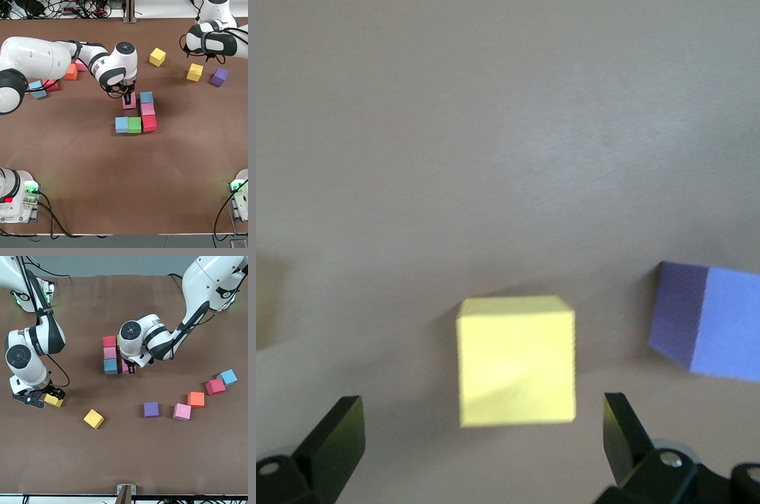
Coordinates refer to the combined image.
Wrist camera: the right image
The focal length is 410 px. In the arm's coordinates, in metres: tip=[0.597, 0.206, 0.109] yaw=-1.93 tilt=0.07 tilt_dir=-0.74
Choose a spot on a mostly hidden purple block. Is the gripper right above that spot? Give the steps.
Mostly hidden purple block: pixel (727, 320)
Going straight down, the gripper lands at: (486, 361)
Offset right in the image ≈ 0.132 m
Offset up in the image ≈ 0.019 m
Image right, in the arm's axes = (cos(yaw), sin(yaw)) = (cos(-1.93), sin(-1.93)) = (-0.352, -0.936)
Image up, in the arm's axes = (-sin(yaw), cos(yaw)) = (0.936, -0.352)
Move = offset right × image right + offset up × image up = 0.132 × (-0.352, -0.936) + 0.019 × (0.936, -0.352) = (-0.029, -0.130) m
Target = tip + move = (0.597, 0.206) + (-0.029, -0.130) = (0.568, 0.076) m
Length of the move = √((-0.029)² + (-0.130)²) = 0.133 m
Lined up (within 0.02 m)? 0.133 ≥ 0.02, so no
